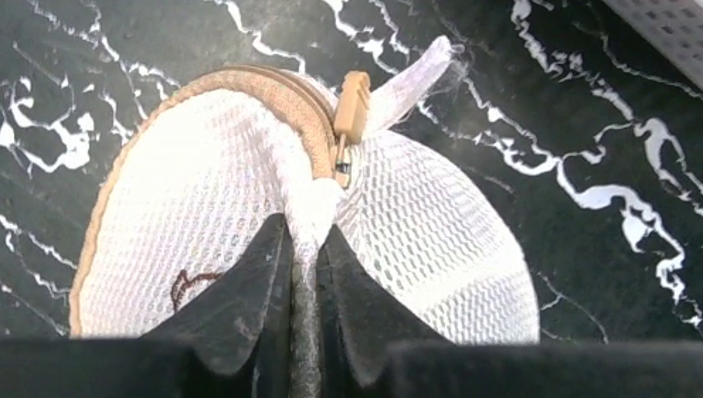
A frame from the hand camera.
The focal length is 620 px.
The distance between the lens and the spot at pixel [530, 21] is 31.1 centimeters.
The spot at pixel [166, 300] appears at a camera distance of 16.9 centimeters.
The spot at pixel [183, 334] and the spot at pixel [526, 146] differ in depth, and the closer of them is the spot at pixel [183, 334].
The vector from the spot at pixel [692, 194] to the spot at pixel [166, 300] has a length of 28.7 centimeters.
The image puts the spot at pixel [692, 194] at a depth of 33.5 centimeters.
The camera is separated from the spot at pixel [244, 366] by 6.2 centimeters.
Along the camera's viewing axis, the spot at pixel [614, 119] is 32.3 centimeters out.
